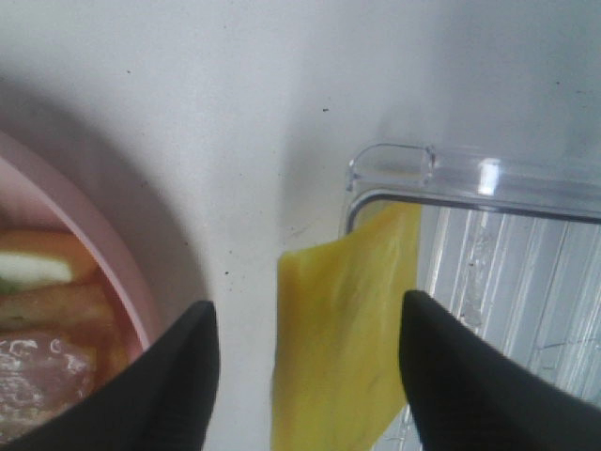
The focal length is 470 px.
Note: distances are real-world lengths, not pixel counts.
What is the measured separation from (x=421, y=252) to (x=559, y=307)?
0.058 meters

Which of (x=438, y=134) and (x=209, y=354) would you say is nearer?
(x=209, y=354)

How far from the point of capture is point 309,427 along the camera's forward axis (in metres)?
0.124

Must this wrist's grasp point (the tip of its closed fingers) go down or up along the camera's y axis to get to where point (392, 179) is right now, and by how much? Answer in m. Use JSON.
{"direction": "up", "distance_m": 0.041}

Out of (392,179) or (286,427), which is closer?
(286,427)

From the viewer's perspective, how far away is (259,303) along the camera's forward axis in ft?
0.625

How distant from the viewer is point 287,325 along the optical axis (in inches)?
4.34

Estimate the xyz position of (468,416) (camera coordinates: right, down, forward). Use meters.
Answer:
(0.028, 0.035, 0.078)

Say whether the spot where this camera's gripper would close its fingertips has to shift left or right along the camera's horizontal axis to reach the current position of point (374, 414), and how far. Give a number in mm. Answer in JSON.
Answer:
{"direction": "right", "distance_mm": 24}

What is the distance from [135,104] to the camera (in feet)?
0.558

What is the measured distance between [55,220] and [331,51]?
0.118m

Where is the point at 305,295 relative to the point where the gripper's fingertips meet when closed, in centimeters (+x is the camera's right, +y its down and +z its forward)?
(0.1, -1.1, -1.0)

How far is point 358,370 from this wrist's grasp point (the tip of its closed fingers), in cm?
3.0

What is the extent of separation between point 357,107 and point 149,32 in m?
0.076

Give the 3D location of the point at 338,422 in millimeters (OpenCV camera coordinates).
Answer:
(11, 62, 136)

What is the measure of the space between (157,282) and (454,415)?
135mm

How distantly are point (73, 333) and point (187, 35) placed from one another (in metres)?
0.110

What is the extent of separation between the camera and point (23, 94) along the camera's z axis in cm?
17.1

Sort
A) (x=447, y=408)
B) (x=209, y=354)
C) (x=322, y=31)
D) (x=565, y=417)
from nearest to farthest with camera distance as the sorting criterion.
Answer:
(x=565, y=417)
(x=447, y=408)
(x=209, y=354)
(x=322, y=31)

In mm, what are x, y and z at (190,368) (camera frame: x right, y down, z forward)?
(-22, 32, 94)

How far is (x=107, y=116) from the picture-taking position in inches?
6.77

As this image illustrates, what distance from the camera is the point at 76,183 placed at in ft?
0.586

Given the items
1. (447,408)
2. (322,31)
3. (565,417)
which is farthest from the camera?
(322,31)

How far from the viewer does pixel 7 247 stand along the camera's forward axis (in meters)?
0.167

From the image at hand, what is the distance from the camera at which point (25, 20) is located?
0.164 meters

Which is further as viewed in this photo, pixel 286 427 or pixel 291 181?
pixel 291 181

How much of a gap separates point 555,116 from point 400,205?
0.064 m
